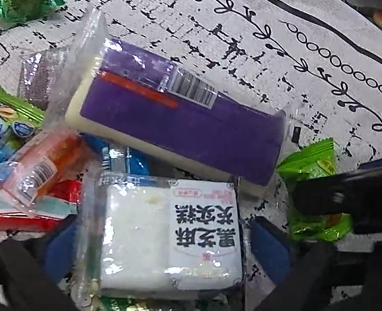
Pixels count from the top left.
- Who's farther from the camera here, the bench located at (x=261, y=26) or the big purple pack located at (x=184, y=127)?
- The bench.
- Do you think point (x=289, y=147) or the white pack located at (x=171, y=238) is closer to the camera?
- The white pack located at (x=171, y=238).
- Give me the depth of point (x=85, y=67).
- 14.8 cm.
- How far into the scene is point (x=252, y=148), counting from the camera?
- 16.9 cm.
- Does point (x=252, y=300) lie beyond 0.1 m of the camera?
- Yes.
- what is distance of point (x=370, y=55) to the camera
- 25.3 cm.
